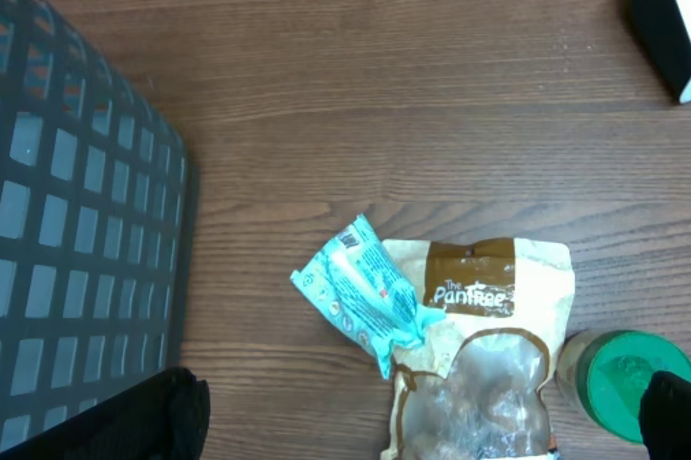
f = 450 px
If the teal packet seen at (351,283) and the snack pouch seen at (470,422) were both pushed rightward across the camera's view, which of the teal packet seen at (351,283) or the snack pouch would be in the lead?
the snack pouch
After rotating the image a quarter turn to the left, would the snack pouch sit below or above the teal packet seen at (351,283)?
above
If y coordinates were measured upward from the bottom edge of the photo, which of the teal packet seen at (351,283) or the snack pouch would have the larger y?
the teal packet
